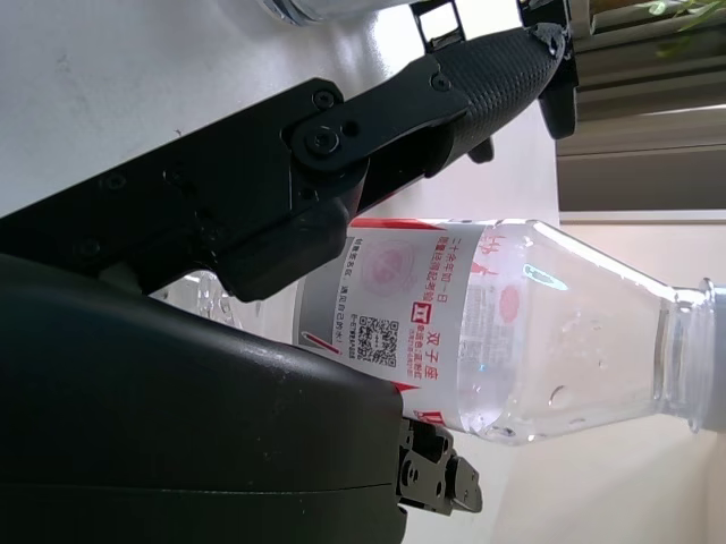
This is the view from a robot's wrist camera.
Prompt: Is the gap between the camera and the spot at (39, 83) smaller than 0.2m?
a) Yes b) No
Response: a

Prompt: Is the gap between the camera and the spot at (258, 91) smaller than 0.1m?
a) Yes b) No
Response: b

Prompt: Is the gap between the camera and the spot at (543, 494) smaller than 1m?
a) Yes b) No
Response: a

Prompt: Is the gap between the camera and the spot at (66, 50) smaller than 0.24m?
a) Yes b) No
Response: a

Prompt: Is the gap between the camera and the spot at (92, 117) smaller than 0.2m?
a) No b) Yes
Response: b

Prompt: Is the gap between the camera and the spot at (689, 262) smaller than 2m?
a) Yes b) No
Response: a

